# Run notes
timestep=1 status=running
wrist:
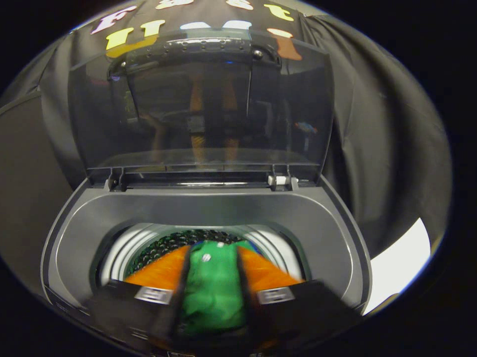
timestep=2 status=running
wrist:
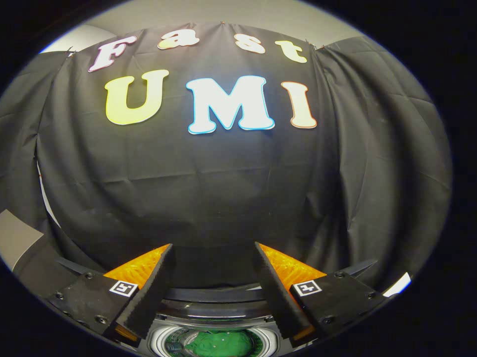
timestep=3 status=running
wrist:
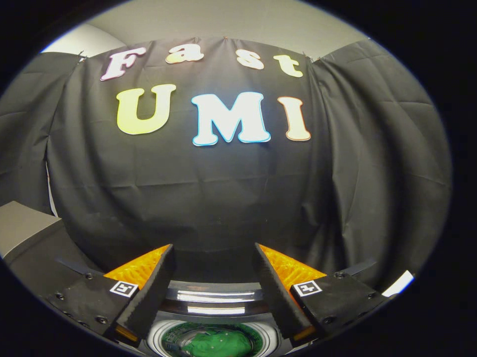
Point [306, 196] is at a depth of 0.851 m.
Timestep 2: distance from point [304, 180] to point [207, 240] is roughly 0.575 m
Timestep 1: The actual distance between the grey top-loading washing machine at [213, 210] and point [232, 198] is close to 0.035 m.
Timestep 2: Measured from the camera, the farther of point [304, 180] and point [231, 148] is point [304, 180].
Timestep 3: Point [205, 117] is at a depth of 0.685 m.
